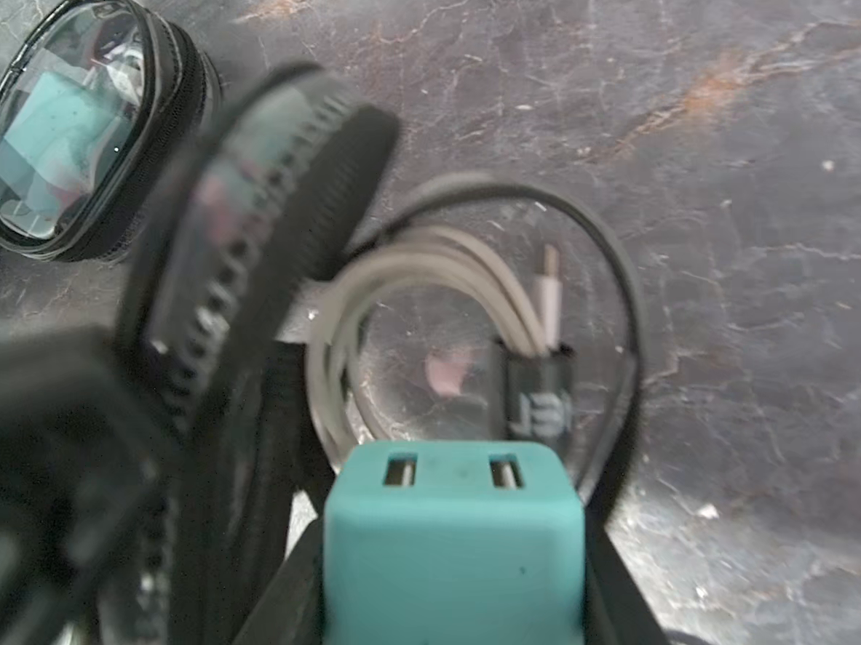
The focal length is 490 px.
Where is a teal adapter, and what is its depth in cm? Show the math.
Location: (454, 521)
Edge pixels: (323, 585), (584, 585)
Size in pixels = 584 - 323 = 261 px
Physical size ~ 4.1 cm
Depth = focal length * physical size / size in pixels = 490 * 4.1 / 261 = 7.7 cm
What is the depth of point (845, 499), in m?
0.128
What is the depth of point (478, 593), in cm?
7.5
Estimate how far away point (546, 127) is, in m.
0.160
